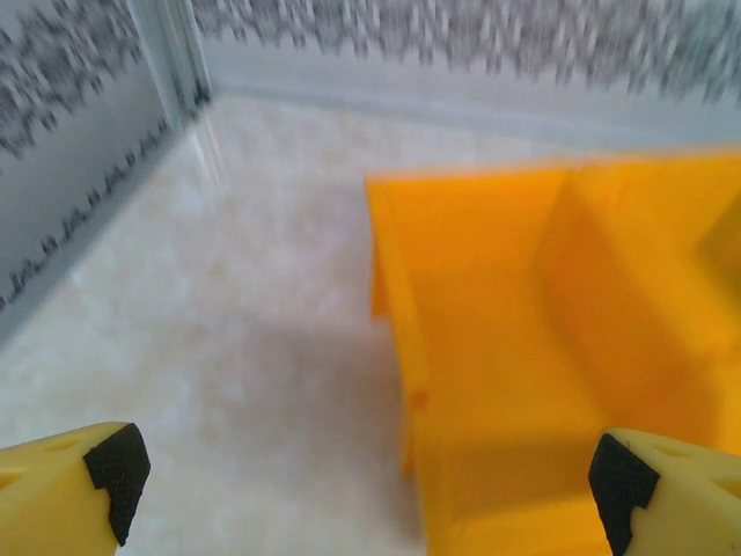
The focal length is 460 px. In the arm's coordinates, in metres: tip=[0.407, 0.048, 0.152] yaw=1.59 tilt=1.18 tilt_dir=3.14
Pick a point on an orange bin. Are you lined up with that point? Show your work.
Orange bin: at (559, 304)
Where the gripper would land, going straight down: below the image
Error right in the image ≈ 0.123 m
Error up in the image ≈ 0.135 m
Image right, in the arm's axes = (cos(yaw), sin(yaw)) = (cos(1.59), sin(1.59)) = (-0.019, 1.000)
Image up, in the arm's axes = (-sin(yaw), cos(yaw)) = (-1.000, -0.019)
Move = error right * image right + error up * image up = 0.123 * (-0.019, 1.000) + 0.135 * (-1.000, -0.019) = (-0.137, 0.120) m
Target = tip + move = (0.407, 0.048) + (-0.137, 0.120) = (0.270, 0.168) m
Length of the move = sqrt((-0.137)^2 + 0.120^2) = 0.182 m
Lined up (within 0.02 m)? 0.182 >= 0.02, so no
